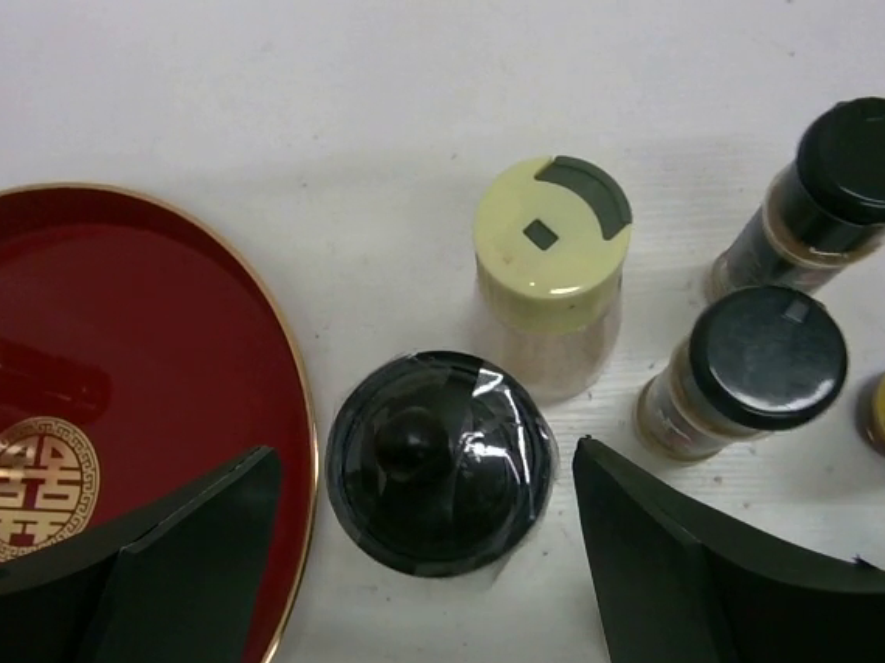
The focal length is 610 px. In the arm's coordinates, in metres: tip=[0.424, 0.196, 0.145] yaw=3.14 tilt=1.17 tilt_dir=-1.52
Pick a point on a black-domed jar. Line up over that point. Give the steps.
Black-domed jar: pixel (440, 461)
Where the gripper would land: (424, 457)
Offset right in the image ≈ 0.005 m
Offset up in the image ≈ -0.002 m
Image right, in the arm's axes = (cos(yaw), sin(yaw)) = (cos(3.14), sin(3.14)) = (-1.000, 0.002)
Image up, in the arm's axes = (-sin(yaw), cos(yaw)) = (-0.002, -1.000)
Move = offset right × image right + offset up × image up = 0.005 × (-1.000, 0.002) + (-0.002) × (-0.002, -1.000) = (-0.005, 0.002) m
New position = tip + move = (0.424, 0.196) + (-0.005, 0.002) = (0.419, 0.198) m
Length of the move = √((-0.005)² + 0.002²) = 0.005 m
Lined up already (within 0.02 m)? 0.005 < 0.02, so yes
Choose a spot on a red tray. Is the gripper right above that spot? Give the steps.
Red tray: pixel (148, 311)
Where the gripper would land: (424, 457)
Offset right in the image ≈ -0.161 m
Offset up in the image ≈ 0.099 m
Image right, in the arm's axes = (cos(yaw), sin(yaw)) = (cos(3.14), sin(3.14)) = (-1.000, 0.002)
Image up, in the arm's axes = (-sin(yaw), cos(yaw)) = (-0.002, -1.000)
Move = offset right × image right + offset up × image up = -0.161 × (-1.000, 0.002) + 0.099 × (-0.002, -1.000) = (0.161, -0.099) m
New position = tip + move = (0.424, 0.196) + (0.161, -0.099) = (0.585, 0.097) m
Length of the move = √(0.161² + (-0.099)²) = 0.189 m
Lined up (within 0.02 m)? 0.189 ≥ 0.02, so no
